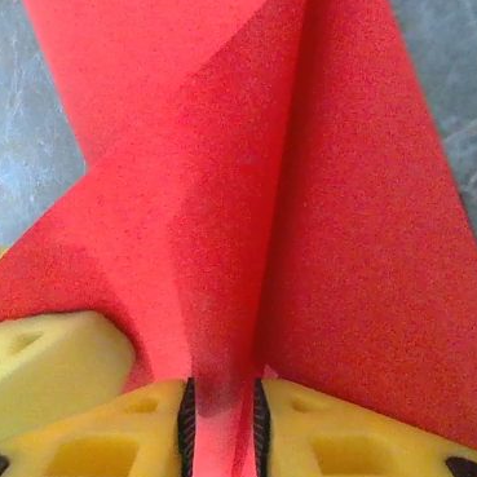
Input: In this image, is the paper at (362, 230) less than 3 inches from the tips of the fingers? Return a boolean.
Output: true
